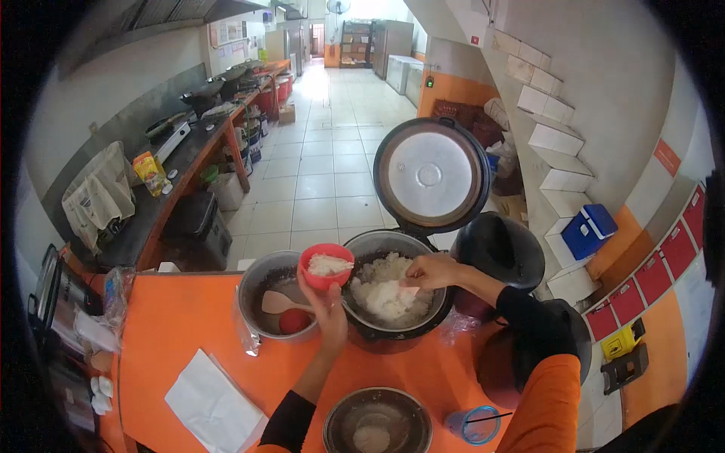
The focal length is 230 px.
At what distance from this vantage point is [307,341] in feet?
1.66

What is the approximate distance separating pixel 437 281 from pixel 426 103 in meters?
3.71

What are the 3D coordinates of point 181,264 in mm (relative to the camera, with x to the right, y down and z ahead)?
(-1503, 296, 1412)

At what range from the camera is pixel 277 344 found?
1.659ft

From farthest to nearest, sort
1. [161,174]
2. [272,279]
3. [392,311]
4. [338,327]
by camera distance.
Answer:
1. [161,174]
2. [272,279]
3. [392,311]
4. [338,327]

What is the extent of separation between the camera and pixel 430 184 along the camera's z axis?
509 mm

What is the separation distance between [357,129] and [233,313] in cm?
329.2

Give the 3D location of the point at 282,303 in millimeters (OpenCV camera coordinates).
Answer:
(-238, 214, 597)

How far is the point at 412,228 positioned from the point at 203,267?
5.573ft

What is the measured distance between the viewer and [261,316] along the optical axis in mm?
556

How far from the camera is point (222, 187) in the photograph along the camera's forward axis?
1.83 meters

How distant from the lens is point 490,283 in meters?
0.34

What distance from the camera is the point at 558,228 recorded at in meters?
1.46

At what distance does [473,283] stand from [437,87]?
3568 millimetres

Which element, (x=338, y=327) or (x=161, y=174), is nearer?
(x=338, y=327)

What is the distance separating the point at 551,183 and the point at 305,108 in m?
4.15

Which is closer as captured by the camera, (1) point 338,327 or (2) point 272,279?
(1) point 338,327

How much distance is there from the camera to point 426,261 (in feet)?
1.37

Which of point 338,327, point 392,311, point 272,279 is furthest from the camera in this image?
point 272,279

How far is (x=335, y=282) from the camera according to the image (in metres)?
0.35

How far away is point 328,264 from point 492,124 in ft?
11.00

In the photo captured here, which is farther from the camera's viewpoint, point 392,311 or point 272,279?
point 272,279

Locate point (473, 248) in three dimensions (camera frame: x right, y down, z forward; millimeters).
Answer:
(252, 50, 512)
